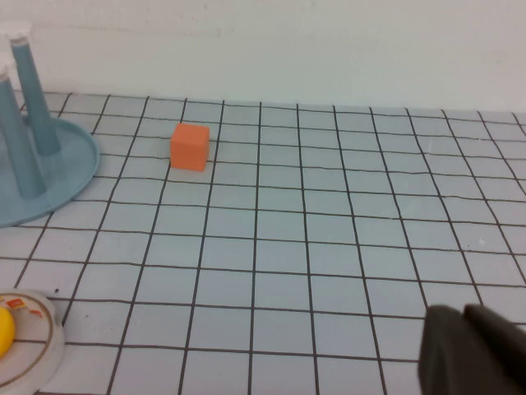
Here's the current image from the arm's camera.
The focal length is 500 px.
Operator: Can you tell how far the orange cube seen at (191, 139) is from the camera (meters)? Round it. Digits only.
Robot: 0.53
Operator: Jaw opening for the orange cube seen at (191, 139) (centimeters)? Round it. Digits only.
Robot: 4
